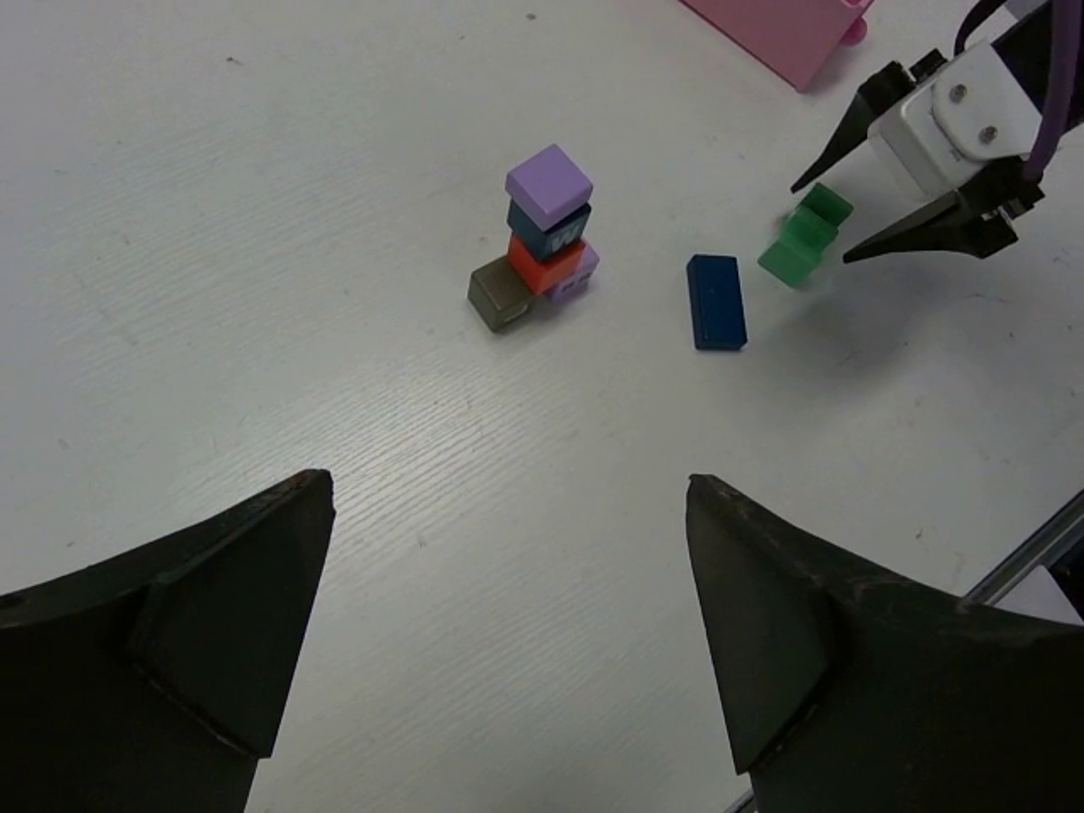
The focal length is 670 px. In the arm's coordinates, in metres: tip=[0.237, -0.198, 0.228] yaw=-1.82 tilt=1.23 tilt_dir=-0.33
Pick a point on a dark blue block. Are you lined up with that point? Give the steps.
Dark blue block: at (544, 244)
Going straight down, the gripper lands at: (439, 577)
Offset right in the image ≈ 0.039 m
Offset up in the image ≈ 0.155 m
Image right, in the arm's axes = (cos(yaw), sin(yaw)) = (cos(-1.82), sin(-1.82)) = (-0.247, -0.969)
Image up, in the arm's axes = (-sin(yaw), cos(yaw)) = (0.969, -0.247)
Move = offset right × image right + offset up × image up = 0.039 × (-0.247, -0.969) + 0.155 × (0.969, -0.247) = (0.141, -0.076) m
New position = tip + move = (0.237, -0.198) + (0.141, -0.076) = (0.378, -0.274) m
Length of the move = √(0.141² + (-0.076)²) = 0.160 m
Lined up (within 0.02 m)? 0.160 ≥ 0.02, so no
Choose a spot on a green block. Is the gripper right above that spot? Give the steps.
Green block: at (822, 202)
Going straight down, the gripper lands at: (439, 577)
Offset right in the image ≈ 0.235 m
Offset up in the image ≈ 0.239 m
Image right, in the arm's axes = (cos(yaw), sin(yaw)) = (cos(-1.82), sin(-1.82)) = (-0.247, -0.969)
Image up, in the arm's axes = (-sin(yaw), cos(yaw)) = (0.969, -0.247)
Move = offset right × image right + offset up × image up = 0.235 × (-0.247, -0.969) + 0.239 × (0.969, -0.247) = (0.174, -0.287) m
New position = tip + move = (0.237, -0.198) + (0.174, -0.287) = (0.411, -0.485) m
Length of the move = √(0.174² + (-0.287)²) = 0.336 m
Lined up (within 0.02 m)? 0.336 ≥ 0.02, so no
